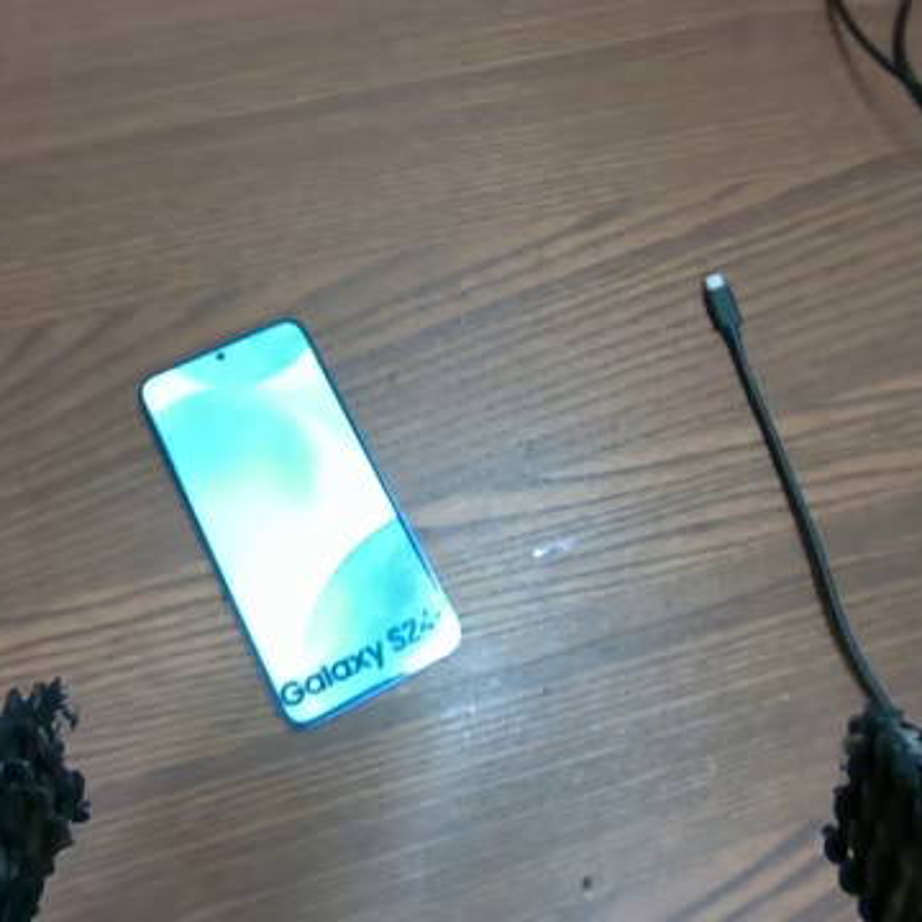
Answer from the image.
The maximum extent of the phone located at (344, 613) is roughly 0.157 metres.
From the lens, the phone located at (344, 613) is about 0.324 metres away.
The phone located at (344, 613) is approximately 0.072 metres in width.
